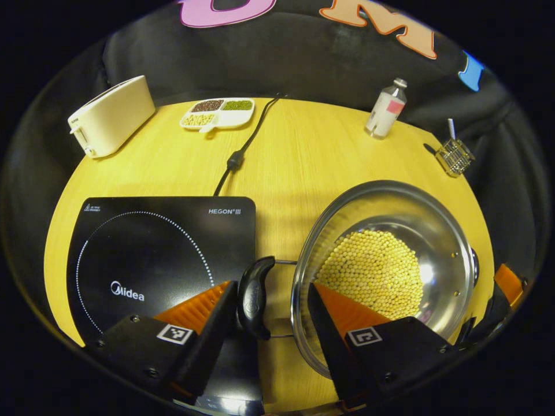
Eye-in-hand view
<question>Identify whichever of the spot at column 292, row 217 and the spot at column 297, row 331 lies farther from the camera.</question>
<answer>the spot at column 292, row 217</answer>
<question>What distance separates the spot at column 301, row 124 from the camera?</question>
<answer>36.5 cm</answer>
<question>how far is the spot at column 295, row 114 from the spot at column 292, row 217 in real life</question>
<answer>31.1 cm</answer>
